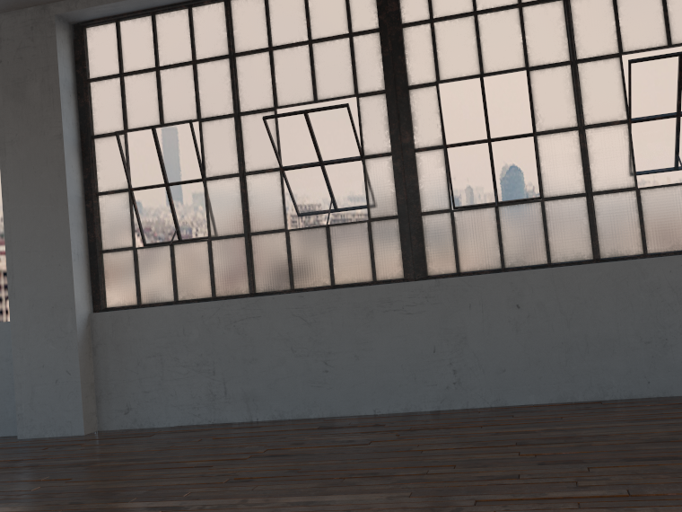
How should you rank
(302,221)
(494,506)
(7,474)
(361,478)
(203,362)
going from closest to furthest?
(494,506), (361,478), (7,474), (203,362), (302,221)

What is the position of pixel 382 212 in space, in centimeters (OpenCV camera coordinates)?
(30, -31, 563)

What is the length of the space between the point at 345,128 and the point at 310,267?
3.35ft

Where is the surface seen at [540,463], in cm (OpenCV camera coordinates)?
(89, 92, 357)

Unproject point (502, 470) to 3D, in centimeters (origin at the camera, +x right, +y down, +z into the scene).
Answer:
(71, 94, 350)

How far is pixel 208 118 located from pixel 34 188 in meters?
1.43

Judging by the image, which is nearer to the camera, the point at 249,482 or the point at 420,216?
the point at 249,482

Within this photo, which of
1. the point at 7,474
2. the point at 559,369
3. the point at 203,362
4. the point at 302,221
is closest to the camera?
the point at 7,474

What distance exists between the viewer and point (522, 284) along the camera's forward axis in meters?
5.31

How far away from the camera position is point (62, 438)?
578 cm

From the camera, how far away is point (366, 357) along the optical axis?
5.55 meters

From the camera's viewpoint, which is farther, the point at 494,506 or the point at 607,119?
the point at 607,119

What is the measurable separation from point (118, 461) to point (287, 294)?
1.67 m

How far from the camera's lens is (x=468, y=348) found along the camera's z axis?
5383 millimetres

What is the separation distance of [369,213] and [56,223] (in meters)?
2.35

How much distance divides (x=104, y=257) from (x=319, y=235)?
5.65ft

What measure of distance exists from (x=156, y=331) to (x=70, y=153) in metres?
1.51

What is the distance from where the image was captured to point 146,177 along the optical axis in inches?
238

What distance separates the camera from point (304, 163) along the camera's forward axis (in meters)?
5.77

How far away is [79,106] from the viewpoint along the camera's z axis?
20.4 ft

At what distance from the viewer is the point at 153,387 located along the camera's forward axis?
5.93 meters

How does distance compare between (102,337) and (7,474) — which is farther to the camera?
(102,337)

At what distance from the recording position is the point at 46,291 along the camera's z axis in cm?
597
